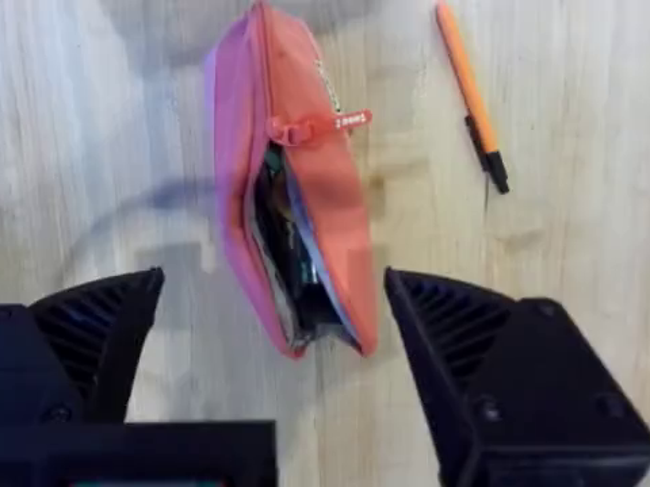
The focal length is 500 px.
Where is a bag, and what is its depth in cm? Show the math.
Pixel: (289, 190)
Opposite edges: (217, 184), (358, 174)
Size in pixels = √((358 − 217)² + (184 − 174)²) = 141 px
Physical size ≈ 8.7 cm
Depth = focal length × physical size / size in pixels = 500 × 8.7 / 141 = 30.9 cm
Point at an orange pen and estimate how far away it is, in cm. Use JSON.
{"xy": [482, 133], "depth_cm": 36.1}
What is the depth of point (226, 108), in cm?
30.3
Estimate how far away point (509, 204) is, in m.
0.379
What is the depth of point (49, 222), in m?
0.360
